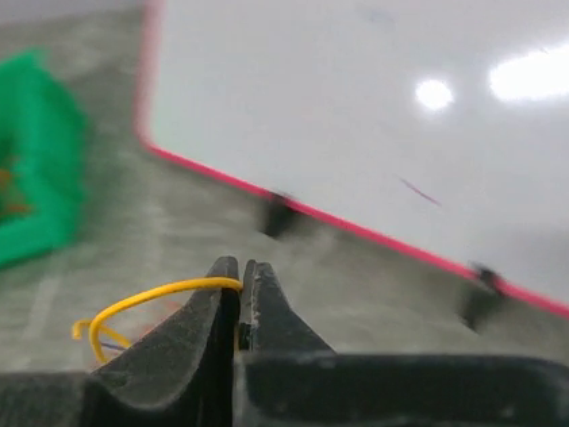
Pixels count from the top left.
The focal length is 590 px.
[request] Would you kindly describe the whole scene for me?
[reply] Dark gripper fingers at the bottom hold a thin, curved yellow strand over a blurry grey surface. A large white board with a pink edge and dark pieces along its border fills much of the upper right, with bright reflections on it. Part of a green container is visible on the left.
[request] Determine whether the pink-framed whiteboard seen at [496, 83] or the green bin seen at [3, 238] is closer to the camera. Tell me briefly.
[reply] The pink-framed whiteboard, I think.
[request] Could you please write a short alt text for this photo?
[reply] A dark gripper grasps a bent yellow strand near a glossy white panel with a pink border.
[request] Along the viewing direction, how far away is the grey table seen at [361, 272]? Tell me briefly.
[reply] Looks like 40.9 cm.
[request] Say the depth of pixel [115, 268]. Tell me briefly.
[reply] Estimated at 47.3 cm.
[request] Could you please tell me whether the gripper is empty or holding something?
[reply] The gripper is holding something thin and yellow between its fingers.
